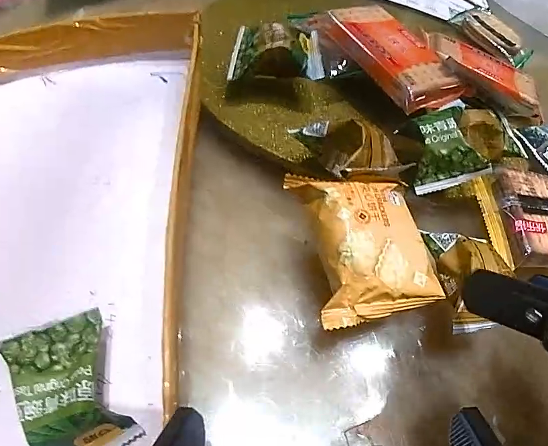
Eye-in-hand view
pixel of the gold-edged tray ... (174, 239)
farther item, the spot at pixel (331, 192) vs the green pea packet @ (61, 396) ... the spot at pixel (331, 192)
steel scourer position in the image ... no steel scourer in view
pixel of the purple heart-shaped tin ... not in this picture
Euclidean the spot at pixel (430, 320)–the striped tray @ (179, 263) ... no striped tray visible
